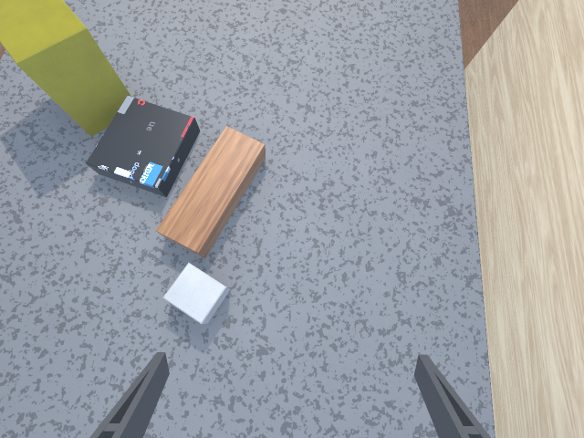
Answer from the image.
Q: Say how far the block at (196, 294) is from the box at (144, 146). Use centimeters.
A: 14.4
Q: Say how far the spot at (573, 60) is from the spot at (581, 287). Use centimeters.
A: 37.1
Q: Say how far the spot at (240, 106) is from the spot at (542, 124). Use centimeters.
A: 56.1
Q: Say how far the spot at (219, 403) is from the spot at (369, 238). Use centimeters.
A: 18.9
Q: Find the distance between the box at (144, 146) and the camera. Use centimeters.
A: 27.7
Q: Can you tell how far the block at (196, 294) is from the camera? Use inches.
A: 9.4
